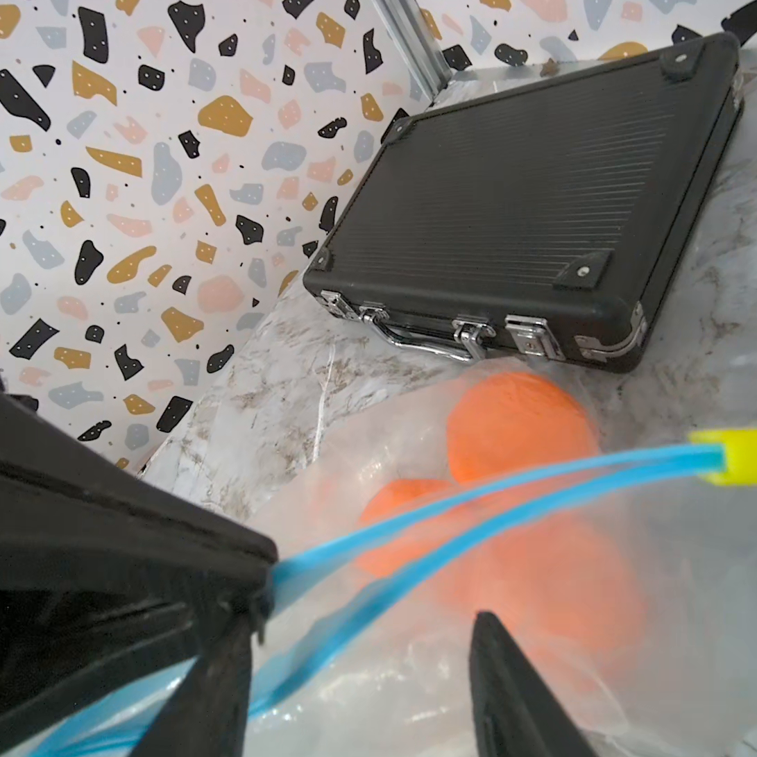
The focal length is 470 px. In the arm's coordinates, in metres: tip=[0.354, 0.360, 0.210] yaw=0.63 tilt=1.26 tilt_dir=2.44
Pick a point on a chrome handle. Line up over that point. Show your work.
Chrome handle: pixel (470, 332)
Where the gripper would land: (607, 737)
Error right in the picture: about -0.012 m
Error up in the picture: about 0.209 m
Picture right, in the arm's axes = (cos(yaw), sin(yaw)) = (cos(0.63), sin(0.63)) = (0.808, 0.589)
Picture up, in the arm's axes = (-sin(yaw), cos(yaw)) = (-0.589, 0.808)
Move = error right * picture right + error up * picture up = -0.012 * (0.808, 0.589) + 0.209 * (-0.589, 0.808) = (-0.133, 0.162) m
New position = tip + move = (0.354, 0.360) + (-0.133, 0.162) = (0.221, 0.522) m
Length of the move = sqrt((-0.133)^2 + 0.162^2) = 0.210 m
Lined up to begin with (within 0.02 m)? 0.210 >= 0.02, so no
